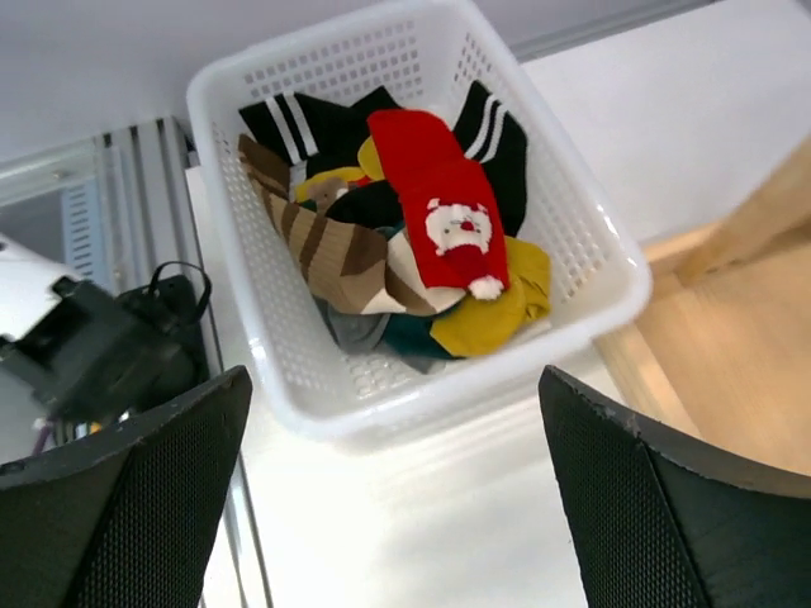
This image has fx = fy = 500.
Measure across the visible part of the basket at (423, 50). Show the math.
Real span ≈ 26.7 cm
Opposite edges: (227, 266), (582, 160)
Span in the image = sqrt((582 - 227)^2 + (266 - 160)^2) = 370 px
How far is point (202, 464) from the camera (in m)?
0.11
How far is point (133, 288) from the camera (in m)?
0.46
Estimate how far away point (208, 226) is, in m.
0.49
